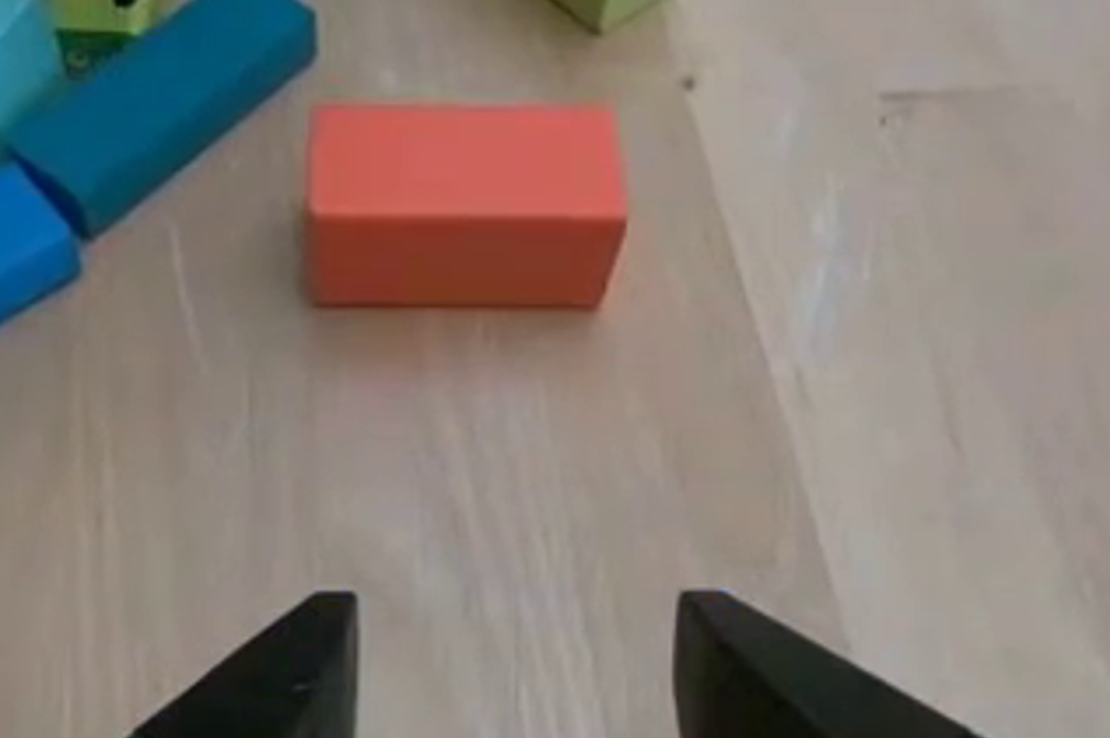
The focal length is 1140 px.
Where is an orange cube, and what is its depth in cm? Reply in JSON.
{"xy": [467, 194], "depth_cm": 21.4}
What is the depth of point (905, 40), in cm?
28.0
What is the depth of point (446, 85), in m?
0.27
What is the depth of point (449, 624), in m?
0.20
